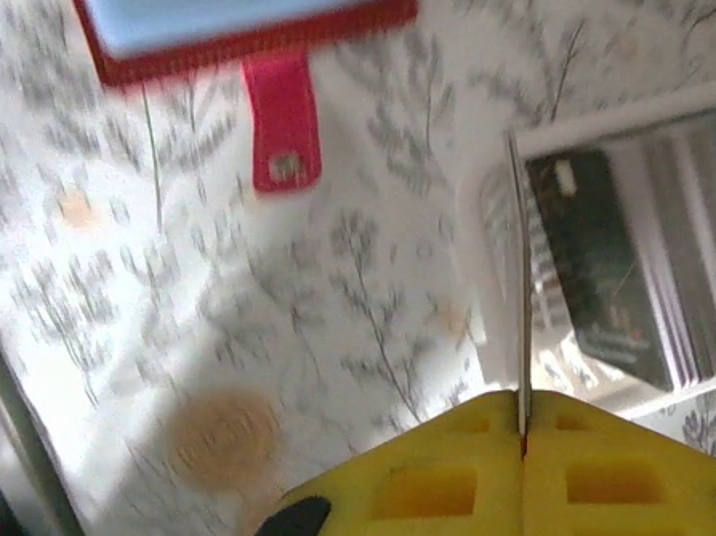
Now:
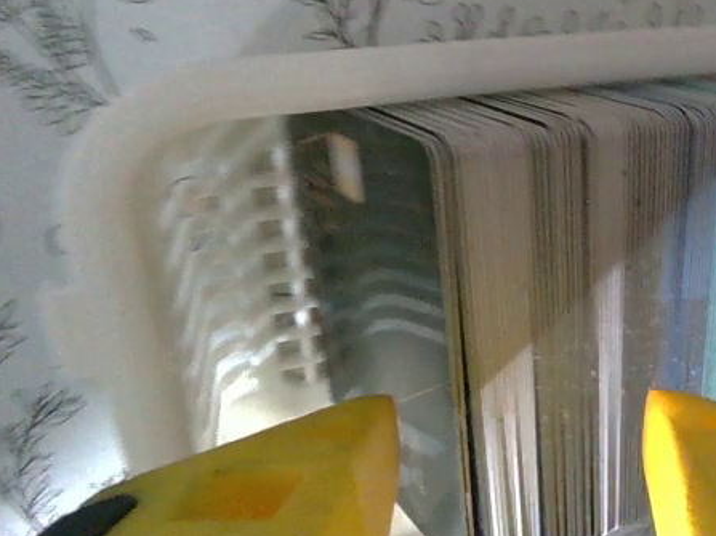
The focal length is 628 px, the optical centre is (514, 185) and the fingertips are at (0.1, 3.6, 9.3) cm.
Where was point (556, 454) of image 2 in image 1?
[693, 311]
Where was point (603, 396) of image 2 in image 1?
[710, 273]
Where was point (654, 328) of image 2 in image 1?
out of view
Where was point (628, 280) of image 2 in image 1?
[707, 208]
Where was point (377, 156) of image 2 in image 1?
[580, 162]
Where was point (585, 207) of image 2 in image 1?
[675, 173]
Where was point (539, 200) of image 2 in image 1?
[653, 173]
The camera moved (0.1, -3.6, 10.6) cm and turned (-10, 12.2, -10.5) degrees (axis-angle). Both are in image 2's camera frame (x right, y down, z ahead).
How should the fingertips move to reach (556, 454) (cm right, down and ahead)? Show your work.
In image 1: (693, 311)
Lens distortion: small
Without the rotation = (693, 311) rotated by (10, -12.2, 10.5) degrees = (538, 214)
Parallax in y = 214 - 454 = -240 px
Pixels from centre = 214 - 185 = 29 px
Depth = (focal length * move down - pixels from centre * move ahead) / parallax = (628 * (-3.6) - 29 * 10.6) / (-240) = (-2260.8 - 307.4) / (-240) = -2568.2 / (-240) = 10.7 cm
Right of the camera = (x - centre x) * depth / focal length = (556 - 514) * 10.7 / 628 = 0.7 cm
Down from the camera = (y - centre y) * depth / focal length = (454 - 185) * 10.7 / 628 = 4.6 cm
From the fingertips = (right, down, depth) - fingertips = (0.7, 4.6, 10.7) - (0.1, 3.6, 9.3) = (0.6, 1.0, 1.4) cm
If I closed now, would that point be between the fingertips? maybe
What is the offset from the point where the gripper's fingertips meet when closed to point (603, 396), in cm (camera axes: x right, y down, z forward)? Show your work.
In image 1: (710, 273)
Lens distortion: small
Without the rotation = (710, 273) rotated by (10, -12.2, 10.5) degrees = (561, 182)
Parallax in y = 182 - 396 = -214 px
Pixels from centre = 182 - 185 = -3 px
Depth = (focal length * move down - pixels from centre * move ahead) / parallax = (628 * (-3.6) - (-3) * 10.6) / (-214) = (-2260.8 - (-31.8)) / (-214) = -2229 / (-214) = 10.4 cm
Right of the camera = (x - centre x) * depth / focal length = (603 - 514) * 10.4 / 628 = 1.5 cm
Down from the camera = (y - centre y) * depth / focal length = (396 - 185) * 10.4 / 628 = 3.5 cm
From the fingertips = (right, down, depth) - fingertips = (1.5, 3.5, 10.4) - (0.1, 3.6, 9.3) = (1.4, -0.1, 1.1) cm
If I closed now, would that point be between the fingertips? maybe
